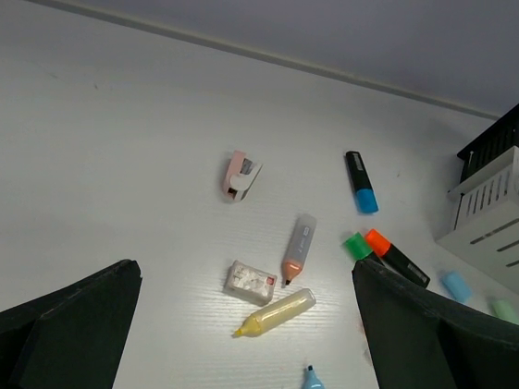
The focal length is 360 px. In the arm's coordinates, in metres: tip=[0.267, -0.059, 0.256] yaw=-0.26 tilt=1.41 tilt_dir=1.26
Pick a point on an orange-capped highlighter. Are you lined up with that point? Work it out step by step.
Orange-capped highlighter: pixel (385, 249)
Going straight down, the gripper lands at: (182, 362)
Error right in the picture ≈ 0.251 m
Error up in the picture ≈ 0.151 m
Picture right, in the arm's axes = (cos(yaw), sin(yaw)) = (cos(-0.26), sin(-0.26)) = (0.966, -0.257)
Picture up, in the arm's axes = (-sin(yaw), cos(yaw)) = (0.257, 0.966)
Move = error right × picture right + error up × picture up = 0.251 × (0.966, -0.257) + 0.151 × (0.257, 0.966) = (0.281, 0.081) m
New position = tip + move = (0.267, -0.059) + (0.281, 0.081) = (0.548, 0.022) m
Length of the move = √(0.281² + 0.081²) = 0.292 m
Lined up (within 0.02 m)? 0.292 ≥ 0.02, so no
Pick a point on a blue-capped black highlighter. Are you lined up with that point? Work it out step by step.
Blue-capped black highlighter: pixel (361, 182)
Going straight down, the gripper lands at: (182, 362)
Error right in the picture ≈ 0.229 m
Error up in the picture ≈ 0.254 m
Picture right, in the arm's axes = (cos(yaw), sin(yaw)) = (cos(-0.26), sin(-0.26)) = (0.966, -0.257)
Picture up, in the arm's axes = (-sin(yaw), cos(yaw)) = (0.257, 0.966)
Move = error right × picture right + error up × picture up = 0.229 × (0.966, -0.257) + 0.254 × (0.257, 0.966) = (0.286, 0.187) m
New position = tip + move = (0.267, -0.059) + (0.286, 0.187) = (0.553, 0.128) m
Length of the move = √(0.286² + 0.187²) = 0.342 m
Lined up (within 0.02 m)? 0.342 ≥ 0.02, so no
